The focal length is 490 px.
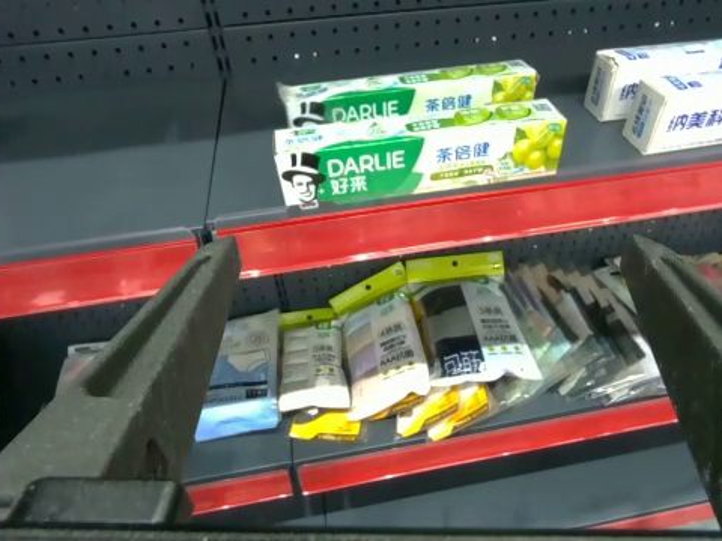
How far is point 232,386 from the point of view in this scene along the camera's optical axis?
73.0 centimetres

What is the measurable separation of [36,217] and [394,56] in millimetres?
428

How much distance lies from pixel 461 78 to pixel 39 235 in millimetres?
372

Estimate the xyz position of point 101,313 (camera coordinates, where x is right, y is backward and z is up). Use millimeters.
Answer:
(-425, -838, -71)

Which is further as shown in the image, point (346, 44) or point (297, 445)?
point (297, 445)

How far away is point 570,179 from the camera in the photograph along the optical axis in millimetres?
403

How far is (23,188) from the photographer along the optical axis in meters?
0.458

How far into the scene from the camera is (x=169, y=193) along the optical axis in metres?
0.435

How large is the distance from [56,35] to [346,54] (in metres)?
0.318

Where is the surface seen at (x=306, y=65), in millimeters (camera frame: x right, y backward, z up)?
(-66, -605, 251)

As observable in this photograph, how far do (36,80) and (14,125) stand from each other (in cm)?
7.1

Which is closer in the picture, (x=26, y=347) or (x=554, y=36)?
(x=554, y=36)

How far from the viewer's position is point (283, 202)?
0.413 metres

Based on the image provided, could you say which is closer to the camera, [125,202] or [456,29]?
[125,202]

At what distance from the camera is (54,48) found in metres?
0.559

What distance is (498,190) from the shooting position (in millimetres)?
398

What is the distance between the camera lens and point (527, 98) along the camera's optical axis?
1.446 ft
